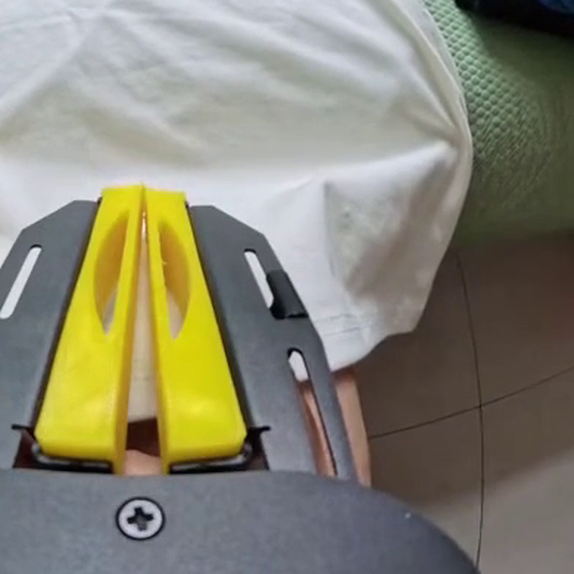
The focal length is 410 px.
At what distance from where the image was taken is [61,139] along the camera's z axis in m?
0.216

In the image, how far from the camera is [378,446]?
0.808 meters

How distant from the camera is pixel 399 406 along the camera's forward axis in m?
0.824

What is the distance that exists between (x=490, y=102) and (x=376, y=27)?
4.16 inches

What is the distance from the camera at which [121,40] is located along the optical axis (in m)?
0.225

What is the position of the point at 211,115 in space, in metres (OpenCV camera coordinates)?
(-0.044, -0.107, 0.239)

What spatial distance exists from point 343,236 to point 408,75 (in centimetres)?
13.2

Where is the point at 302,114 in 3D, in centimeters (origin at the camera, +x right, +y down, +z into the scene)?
(1.4, -10.9, 25.2)

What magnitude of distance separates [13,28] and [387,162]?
0.934 feet

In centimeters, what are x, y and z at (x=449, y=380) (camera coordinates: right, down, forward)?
(34.3, 19.6, 85.0)

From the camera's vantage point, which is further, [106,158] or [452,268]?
[452,268]

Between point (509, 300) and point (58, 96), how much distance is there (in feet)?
3.144

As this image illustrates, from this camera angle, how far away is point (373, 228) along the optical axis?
0.243 metres

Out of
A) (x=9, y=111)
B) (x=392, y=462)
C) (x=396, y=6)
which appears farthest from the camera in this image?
(x=392, y=462)

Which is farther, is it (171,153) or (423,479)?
(423,479)

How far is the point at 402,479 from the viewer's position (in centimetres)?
81.3

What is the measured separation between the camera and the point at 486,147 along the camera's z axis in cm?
29.7

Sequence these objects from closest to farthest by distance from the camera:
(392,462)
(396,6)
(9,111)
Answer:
1. (9,111)
2. (396,6)
3. (392,462)

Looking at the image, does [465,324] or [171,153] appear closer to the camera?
[171,153]

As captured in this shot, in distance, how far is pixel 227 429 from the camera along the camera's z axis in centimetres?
6.7

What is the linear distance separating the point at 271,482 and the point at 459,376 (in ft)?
2.939

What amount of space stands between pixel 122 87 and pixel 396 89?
0.186 metres

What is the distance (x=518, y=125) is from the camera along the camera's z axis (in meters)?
0.297
